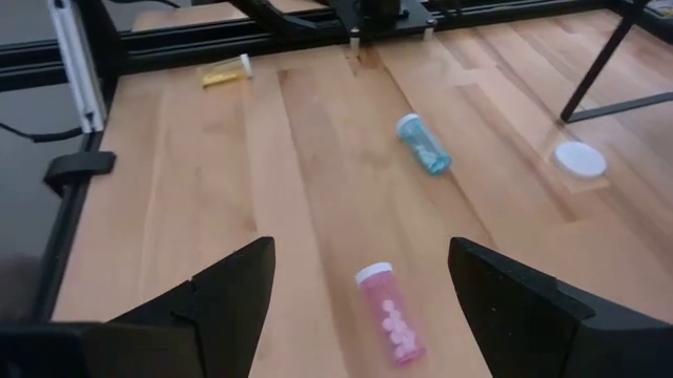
Please give distance of the teal vial located at x=423, y=144 from the pink vial located at x=389, y=314.
1. 16.6 centimeters 2. 68.8 centimeters 3. 33.8 centimeters

1. 16.6 centimeters

Please estimate the real-world length of the teal vial located at x=423, y=144, taking its longest visible dimension.
1. 14.2 centimeters 2. 6.8 centimeters

2. 6.8 centimeters

Ignore everything else; how wide is the teal vial located at x=423, y=144?
1. 2.4 centimeters 2. 1.1 centimeters

1. 2.4 centimeters

how far away is the cap from the camera in this shot
1. 32.4 centimeters 2. 54.8 centimeters

1. 32.4 centimeters

